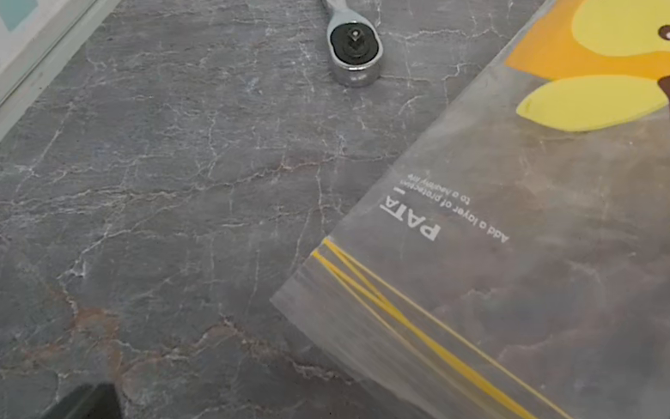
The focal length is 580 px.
Of the pair the surface at 171,9 and the surface at 98,318, the one farther out is the surface at 171,9.
The extra depth of the surface at 27,225 over the surface at 638,391 is 62 millimeters.
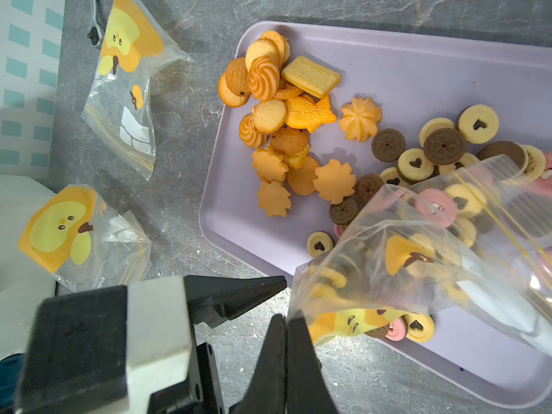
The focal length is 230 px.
Of the pair the surface at 223,215 and the surface at 89,161, the one farther out is the surface at 89,161.
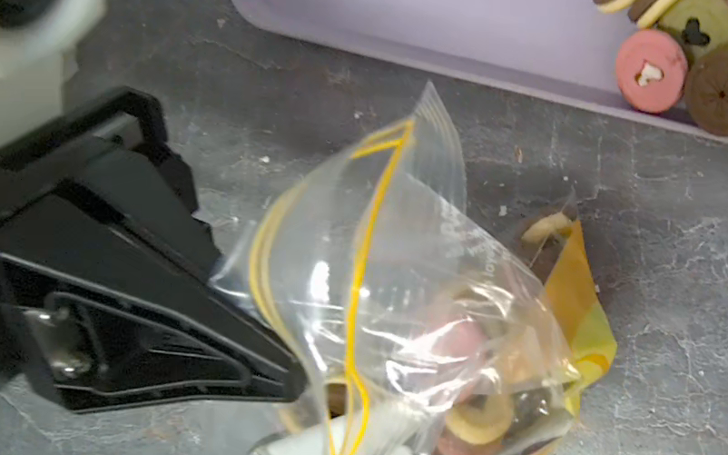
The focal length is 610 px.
Of the pair the surface at 300,70 and the surface at 682,389, the one farther out is the surface at 300,70.
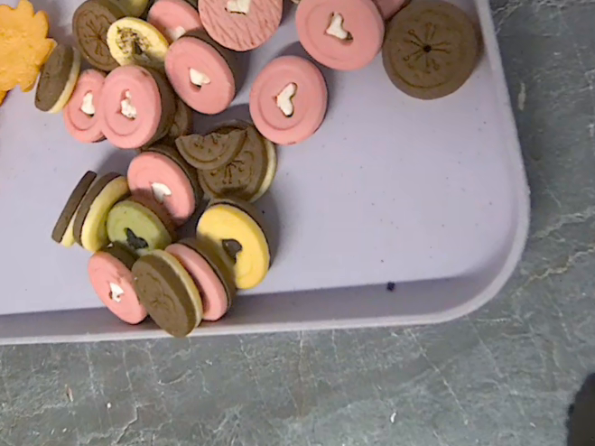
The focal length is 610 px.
Of the pair the surface at 585,184 and the surface at 218,427, the one farther out is the surface at 218,427.
